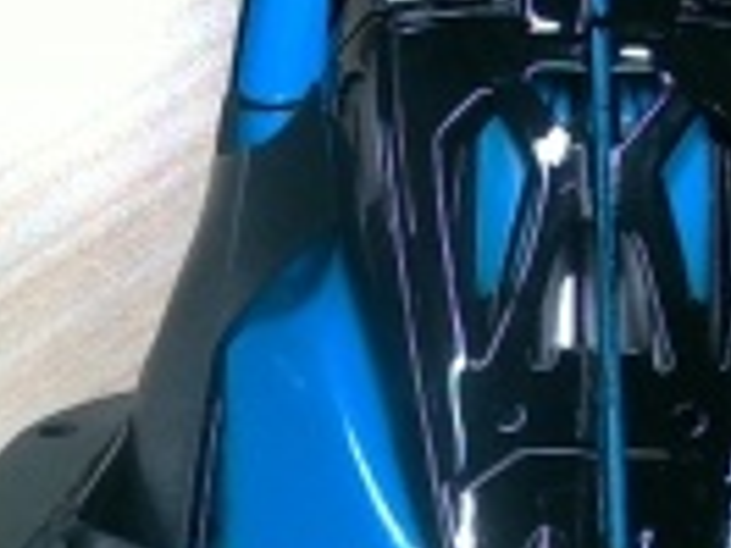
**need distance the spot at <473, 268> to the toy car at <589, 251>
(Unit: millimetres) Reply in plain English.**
The vector from the spot at <473, 268> to the toy car at <589, 251> has a length of 8 millimetres.

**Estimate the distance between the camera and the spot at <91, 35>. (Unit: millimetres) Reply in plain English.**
The spot at <91, 35> has a depth from the camera of 148 millimetres.

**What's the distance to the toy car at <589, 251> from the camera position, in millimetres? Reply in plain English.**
The toy car at <589, 251> has a depth from the camera of 79 millimetres.

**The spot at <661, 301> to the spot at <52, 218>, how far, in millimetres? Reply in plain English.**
The actual distance between the spot at <661, 301> and the spot at <52, 218> is close to 77 millimetres.

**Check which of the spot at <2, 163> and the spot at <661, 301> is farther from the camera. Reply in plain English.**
Of the spot at <2, 163> and the spot at <661, 301>, the one with the larger depth is the spot at <2, 163>.

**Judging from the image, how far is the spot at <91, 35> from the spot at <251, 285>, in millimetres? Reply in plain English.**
The estimated distance from the spot at <251, 285> to the spot at <91, 35> is 76 millimetres.

